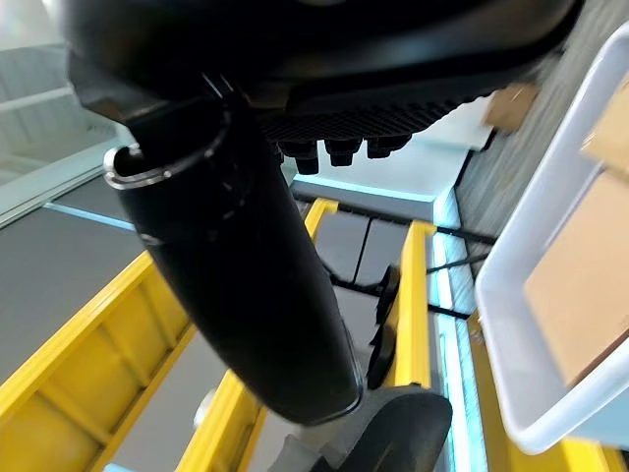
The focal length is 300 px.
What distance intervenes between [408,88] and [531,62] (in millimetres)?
19

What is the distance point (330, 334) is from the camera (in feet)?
0.282

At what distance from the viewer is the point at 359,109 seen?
0.206 ft

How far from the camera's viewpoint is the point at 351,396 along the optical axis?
0.338ft

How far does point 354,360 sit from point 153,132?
88mm

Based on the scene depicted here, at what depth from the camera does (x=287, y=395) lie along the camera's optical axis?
0.299 ft

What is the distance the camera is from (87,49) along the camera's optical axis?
0.138 ft

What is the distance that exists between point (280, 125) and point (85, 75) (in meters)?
0.037

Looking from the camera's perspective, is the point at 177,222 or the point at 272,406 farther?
the point at 272,406

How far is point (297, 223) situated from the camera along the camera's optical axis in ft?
0.236

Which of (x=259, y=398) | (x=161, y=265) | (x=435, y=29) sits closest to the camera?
(x=435, y=29)

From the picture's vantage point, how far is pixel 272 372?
8.5 cm

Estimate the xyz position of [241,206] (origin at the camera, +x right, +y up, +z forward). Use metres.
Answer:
(-0.014, 0.008, 0.059)

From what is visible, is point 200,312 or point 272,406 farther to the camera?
point 272,406

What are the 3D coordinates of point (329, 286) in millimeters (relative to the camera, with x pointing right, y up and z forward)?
(5, -12, 87)

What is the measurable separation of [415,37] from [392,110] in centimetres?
2.0

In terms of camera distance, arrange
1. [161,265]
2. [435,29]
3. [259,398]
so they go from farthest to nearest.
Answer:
[259,398] → [161,265] → [435,29]

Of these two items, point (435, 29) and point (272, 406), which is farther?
point (272, 406)

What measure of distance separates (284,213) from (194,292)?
27mm

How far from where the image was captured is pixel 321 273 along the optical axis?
82 mm

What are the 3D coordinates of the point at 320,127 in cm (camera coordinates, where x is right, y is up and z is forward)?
(0.2, 2.9, 7.2)

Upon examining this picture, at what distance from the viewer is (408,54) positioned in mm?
47
